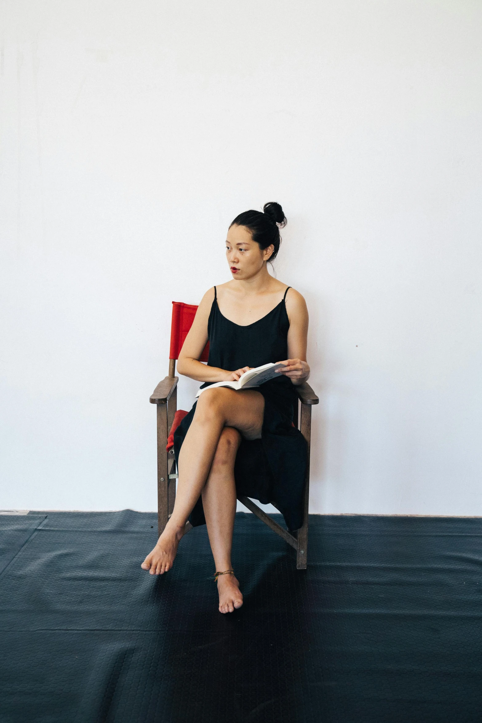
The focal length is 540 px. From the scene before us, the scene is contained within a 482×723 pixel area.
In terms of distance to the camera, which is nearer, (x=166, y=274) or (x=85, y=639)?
(x=85, y=639)

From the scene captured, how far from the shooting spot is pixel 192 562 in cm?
209

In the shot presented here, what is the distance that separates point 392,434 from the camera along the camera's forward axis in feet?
8.39

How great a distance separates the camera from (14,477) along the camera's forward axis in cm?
256

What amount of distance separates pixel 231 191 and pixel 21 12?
3.72 feet

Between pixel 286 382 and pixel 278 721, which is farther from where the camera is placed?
pixel 286 382

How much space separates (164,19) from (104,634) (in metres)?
2.35

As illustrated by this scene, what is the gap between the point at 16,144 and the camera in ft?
7.70

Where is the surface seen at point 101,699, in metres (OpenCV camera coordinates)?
(-0.35, 0.85, 1.37)

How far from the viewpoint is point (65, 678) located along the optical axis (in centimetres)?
144

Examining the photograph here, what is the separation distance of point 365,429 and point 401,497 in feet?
1.21

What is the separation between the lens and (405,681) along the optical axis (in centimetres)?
146

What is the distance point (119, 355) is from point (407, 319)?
133 cm

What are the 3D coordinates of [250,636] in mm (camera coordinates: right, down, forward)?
(29, 830, 1637)

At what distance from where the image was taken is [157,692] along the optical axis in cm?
140

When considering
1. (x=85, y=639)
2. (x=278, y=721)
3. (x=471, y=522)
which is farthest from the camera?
(x=471, y=522)

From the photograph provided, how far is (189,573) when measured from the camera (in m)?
2.01

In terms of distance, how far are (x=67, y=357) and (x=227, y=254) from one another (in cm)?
93

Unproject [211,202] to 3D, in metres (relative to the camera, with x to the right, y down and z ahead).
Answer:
(-0.13, -0.70, 2.39)

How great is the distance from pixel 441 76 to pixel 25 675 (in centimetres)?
265

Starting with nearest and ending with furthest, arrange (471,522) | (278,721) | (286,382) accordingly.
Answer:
(278,721)
(286,382)
(471,522)

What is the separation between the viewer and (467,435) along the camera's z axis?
2.56 metres

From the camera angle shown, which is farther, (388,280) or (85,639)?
(388,280)
